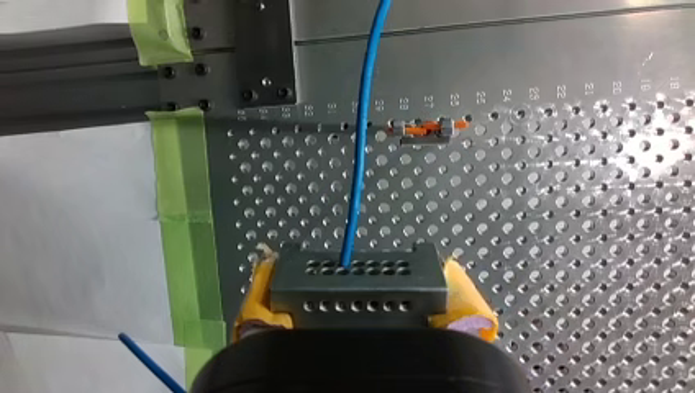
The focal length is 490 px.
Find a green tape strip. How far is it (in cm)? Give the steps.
Position in the image: (164, 53)
Edge pixels: (131, 33), (185, 28)
Span in the image = √((185 - 131)² + (33 - 28)²) = 54 px
Physical span ≈ 4.7 cm
Depth = focal length · physical span / span in the image = 490 · 4.7 / 54 = 42.6 cm
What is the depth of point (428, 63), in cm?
39.4
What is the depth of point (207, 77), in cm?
42.4
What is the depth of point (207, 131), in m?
0.431
